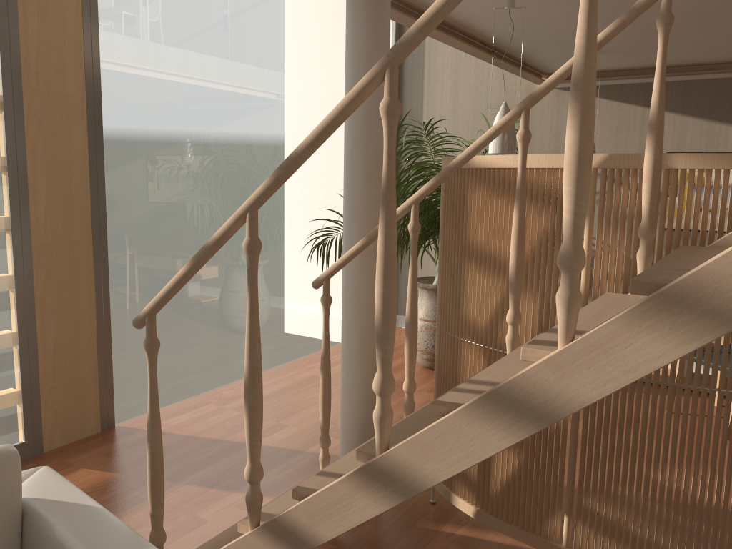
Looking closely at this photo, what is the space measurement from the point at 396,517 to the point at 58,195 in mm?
2442

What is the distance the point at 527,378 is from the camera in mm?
1298

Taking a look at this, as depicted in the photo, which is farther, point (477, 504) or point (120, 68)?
point (120, 68)

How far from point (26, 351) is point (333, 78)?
11.0 ft

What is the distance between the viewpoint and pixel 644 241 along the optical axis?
6.65ft

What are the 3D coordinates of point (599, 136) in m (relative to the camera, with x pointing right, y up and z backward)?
(2.01, 1.19, -5.46)

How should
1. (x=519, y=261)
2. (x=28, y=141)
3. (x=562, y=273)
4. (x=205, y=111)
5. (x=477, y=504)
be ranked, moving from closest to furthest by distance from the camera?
(x=562, y=273) < (x=519, y=261) < (x=477, y=504) < (x=28, y=141) < (x=205, y=111)

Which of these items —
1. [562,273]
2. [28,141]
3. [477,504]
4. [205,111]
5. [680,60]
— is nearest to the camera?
[562,273]

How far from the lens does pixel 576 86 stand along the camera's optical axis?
1192 millimetres

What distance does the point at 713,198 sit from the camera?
205cm

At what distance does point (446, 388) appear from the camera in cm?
288

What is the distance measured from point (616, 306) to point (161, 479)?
1.50 meters

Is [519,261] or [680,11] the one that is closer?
[519,261]

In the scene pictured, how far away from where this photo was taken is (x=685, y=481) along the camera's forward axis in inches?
86.5

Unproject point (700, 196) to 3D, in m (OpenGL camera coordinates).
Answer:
(1.09, 0.25, -2.07)

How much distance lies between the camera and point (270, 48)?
4786mm

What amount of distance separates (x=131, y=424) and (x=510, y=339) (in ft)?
8.74

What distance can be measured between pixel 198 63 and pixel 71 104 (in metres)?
1.01

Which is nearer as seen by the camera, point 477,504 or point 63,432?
point 477,504

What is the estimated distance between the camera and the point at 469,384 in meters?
1.65

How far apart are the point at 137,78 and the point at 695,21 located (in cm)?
330

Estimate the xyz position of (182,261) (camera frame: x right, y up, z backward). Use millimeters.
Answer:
(-1231, 89, -4255)

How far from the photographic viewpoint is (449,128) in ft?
20.3
